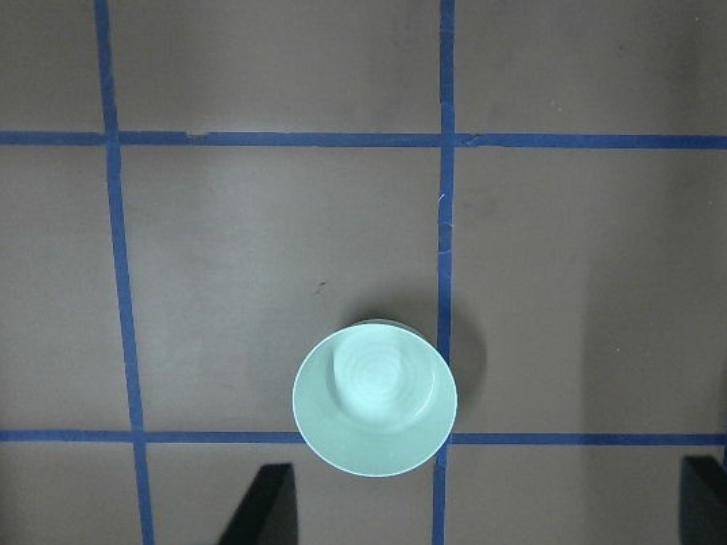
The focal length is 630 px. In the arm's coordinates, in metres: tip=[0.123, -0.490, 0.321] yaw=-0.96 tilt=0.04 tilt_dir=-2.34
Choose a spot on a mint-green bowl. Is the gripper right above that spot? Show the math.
Mint-green bowl: pixel (375, 401)
Where the gripper would land: (450, 259)
Error right in the picture: about -0.062 m
Error up in the picture: about -0.114 m
Picture right, in the arm's axes = (cos(yaw), sin(yaw)) = (cos(-0.96), sin(-0.96)) = (0.574, -0.819)
Picture up, in the arm's axes = (-sin(yaw), cos(yaw)) = (0.819, 0.574)
Move = error right * picture right + error up * picture up = -0.062 * (0.574, -0.819) + (-0.114) * (0.819, 0.574) = (-0.129, -0.015) m
Goal = tip + move = (0.123, -0.490) + (-0.129, -0.015) = (-0.006, -0.505) m
Distance to move = sqrt((-0.129)^2 + (-0.015)^2) = 0.130 m
Lined up (within 0.02 m)? 0.130 >= 0.02, so no
